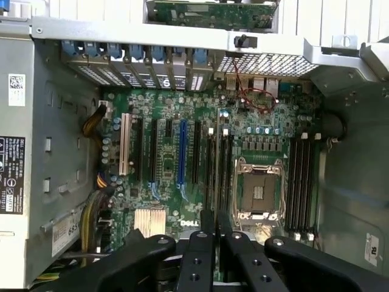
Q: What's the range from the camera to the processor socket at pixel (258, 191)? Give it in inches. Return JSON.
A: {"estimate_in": 14.1}
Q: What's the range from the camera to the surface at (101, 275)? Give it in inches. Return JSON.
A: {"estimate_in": 3.0}
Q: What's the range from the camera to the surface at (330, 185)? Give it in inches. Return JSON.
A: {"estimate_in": 13.3}
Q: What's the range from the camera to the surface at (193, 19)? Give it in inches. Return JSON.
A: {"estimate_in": 12.7}
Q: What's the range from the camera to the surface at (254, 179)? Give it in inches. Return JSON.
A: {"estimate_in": 14.0}
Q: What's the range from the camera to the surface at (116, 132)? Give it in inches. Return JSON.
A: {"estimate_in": 13.6}
